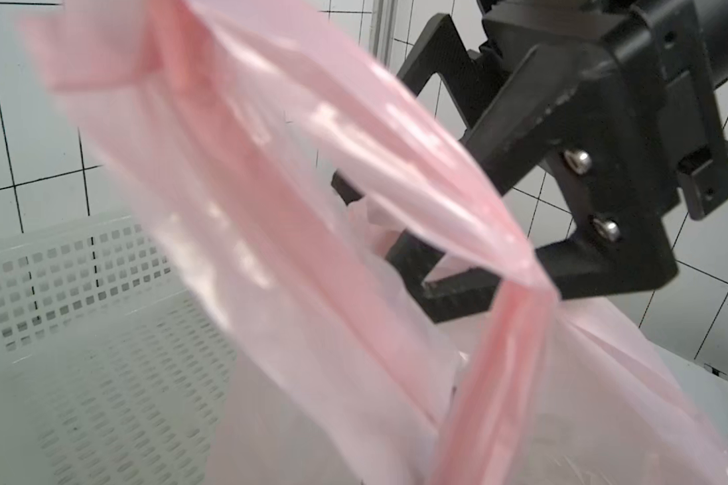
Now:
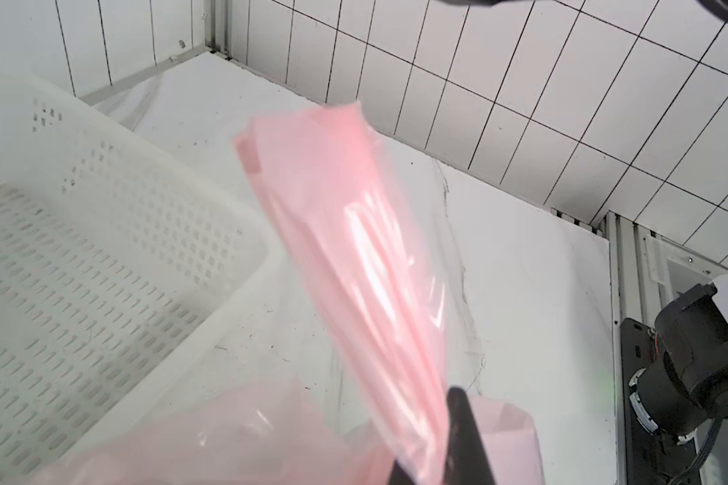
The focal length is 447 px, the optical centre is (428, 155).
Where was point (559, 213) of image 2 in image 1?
[715, 371]
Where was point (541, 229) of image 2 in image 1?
[696, 387]
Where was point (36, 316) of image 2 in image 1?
[197, 406]
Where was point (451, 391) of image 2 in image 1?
moved
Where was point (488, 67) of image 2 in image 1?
hidden
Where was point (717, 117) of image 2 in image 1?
out of view
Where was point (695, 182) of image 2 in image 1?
out of view
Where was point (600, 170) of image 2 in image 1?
out of view
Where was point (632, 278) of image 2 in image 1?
out of view
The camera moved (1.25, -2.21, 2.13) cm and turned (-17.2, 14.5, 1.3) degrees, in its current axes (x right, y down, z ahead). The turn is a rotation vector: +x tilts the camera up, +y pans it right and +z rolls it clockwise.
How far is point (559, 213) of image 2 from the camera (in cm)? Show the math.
In image 1: (715, 371)
Lens distortion: small, but non-square pixels can throw off triangulation
Estimated depth ≈ 71.0 cm
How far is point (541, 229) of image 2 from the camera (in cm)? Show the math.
In image 1: (696, 387)
Lens distortion: small, but non-square pixels can throw off triangulation
Estimated depth ≈ 63.8 cm
